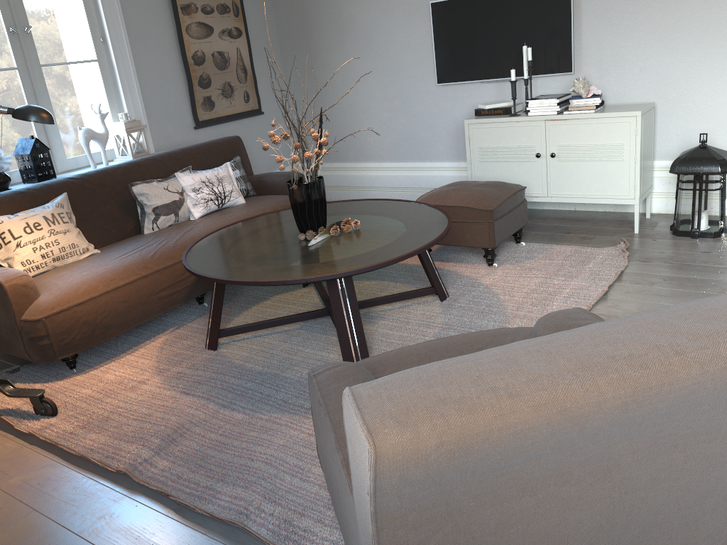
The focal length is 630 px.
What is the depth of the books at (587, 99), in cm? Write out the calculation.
Edge pixels: (569, 100), (602, 99)
Physical span ≈ 21.4 cm
Apparent span = √((602 - 569)² + (100 - 99)²) = 33 px
Depth = focal length · physical span / apparent span = 630 · 21.4 / 33 = 408.5 cm
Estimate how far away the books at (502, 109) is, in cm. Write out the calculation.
Edge pixels: (474, 110), (524, 107)
Physical span ≈ 35.5 cm
Apparent span = √((524 - 474)² + (110 - 107)²) = 50 px
Depth = focal length · physical span / apparent span = 630 · 35.5 / 50 = 447.3 cm
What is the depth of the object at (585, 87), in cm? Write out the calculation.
Edge pixels: (574, 79), (601, 94)
Physical span ≈ 19.4 cm
Apparent span = √((601 - 574)² + (94 - 79)²) = 31 px
Depth = focal length · physical span / apparent span = 630 · 19.4 / 31 = 394.3 cm
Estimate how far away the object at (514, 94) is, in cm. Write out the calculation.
Edge pixels: (514, 68), (512, 115)
Physical span ≈ 30.8 cm
Apparent span = √((514 - 512)² + (115 - 68)²) = 47 px
Depth = focal length · physical span / apparent span = 630 · 30.8 / 47 = 412.9 cm
